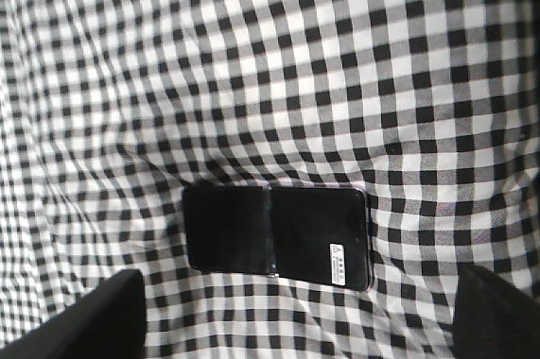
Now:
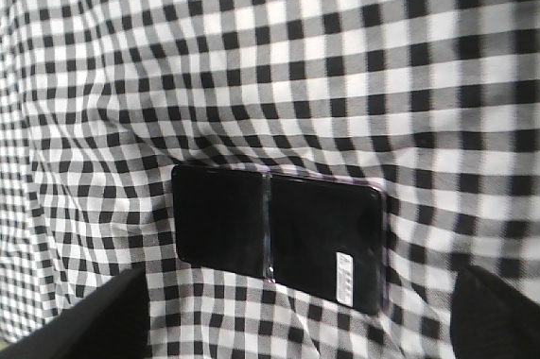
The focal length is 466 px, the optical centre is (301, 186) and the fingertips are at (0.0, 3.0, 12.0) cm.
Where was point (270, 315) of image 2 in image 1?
[276, 304]
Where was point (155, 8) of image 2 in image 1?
[170, 60]
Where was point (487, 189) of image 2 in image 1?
[441, 181]
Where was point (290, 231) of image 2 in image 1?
[289, 231]
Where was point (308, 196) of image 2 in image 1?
[303, 202]
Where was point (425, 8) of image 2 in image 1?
[388, 54]
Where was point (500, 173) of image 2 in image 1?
[450, 168]
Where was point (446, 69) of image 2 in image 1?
[406, 96]
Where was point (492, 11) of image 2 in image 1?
[435, 55]
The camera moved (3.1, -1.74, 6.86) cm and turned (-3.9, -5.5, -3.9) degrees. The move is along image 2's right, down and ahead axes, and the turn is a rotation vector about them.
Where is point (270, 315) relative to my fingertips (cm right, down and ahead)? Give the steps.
In image 1: (276, 304)
Lens distortion: small
With the camera's turn undone = (276, 304) rotated by (3.9, 5.5, 3.9) degrees = (314, 270)
Parallax in y = 270 - 315 = -45 px
Pixels from centre = 270 - 186 = 84 px
Depth = (focal length * move down - pixels from centre * move ahead) / parallax = (466 * (-1.74) - 84 * 6.86) / (-45) = (-810.84 - 576.24) / (-45) = -1387.08 / (-45) = 30.8 cm
Right of the camera = (x - centre x) * depth / focal length = (270 - 301) * 30.8 / 466 = -2.0 cm
Down from the camera = (y - centre y) * depth / focal length = (315 - 186) * 30.8 / 466 = 8.5 cm
Offset = (right, down, depth) - fingertips = (-2.0, 8.5, 30.8) - (0.0, 3.0, 12.0) = (-2.0, 5.5, 18.8) cm
Between the fingers? no
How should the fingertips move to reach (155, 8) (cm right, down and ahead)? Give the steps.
In image 1: (170, 60)
Lens distortion: small
With the camera's turn undone = (170, 60) rotated by (3.9, 5.5, 3.9) degrees = (225, 21)
Parallax in x = 225 - 155 = 70 px
Pixels from centre = 225 - 301 = -76 px
Depth = (focal length * move right - pixels from centre * move ahead) / parallax = (466 * 3.1 - (-76) * 6.86) / 70 = (1444.6 - (-521.36)) / 70 = 1965.96 / 70 = 28.1 cm
Right of the camera = (x - centre x) * depth / focal length = (155 - 301) * 28.1 / 466 = -8.8 cm
Down from the camera = (y - centre y) * depth / focal length = (8 - 186) * 28.1 / 466 = -10.7 cm
Offset = (right, down, depth) - fingertips = (-8.8, -10.7, 28.1) - (0.0, 3.0, 12.0) = (-8.8, -13.7, 16.1) cm
Between the fingers? no
